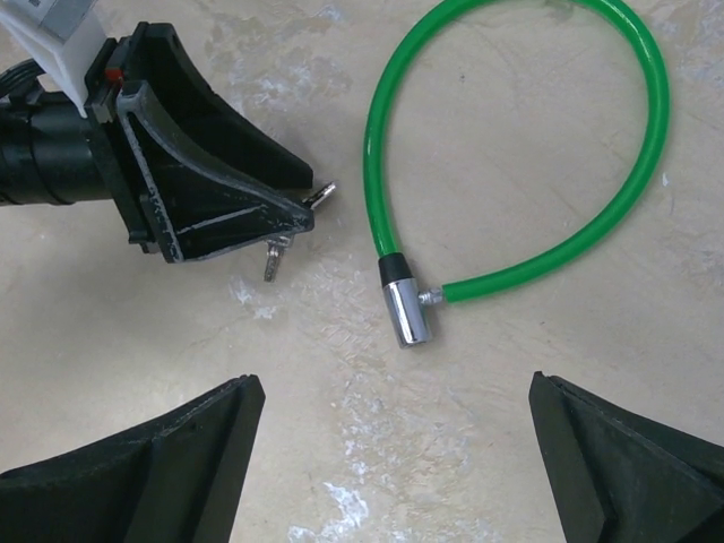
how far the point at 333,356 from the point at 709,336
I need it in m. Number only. 0.228
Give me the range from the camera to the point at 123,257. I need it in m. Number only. 0.379
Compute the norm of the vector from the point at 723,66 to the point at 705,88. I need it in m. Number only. 0.018
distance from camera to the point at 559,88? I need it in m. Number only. 0.313
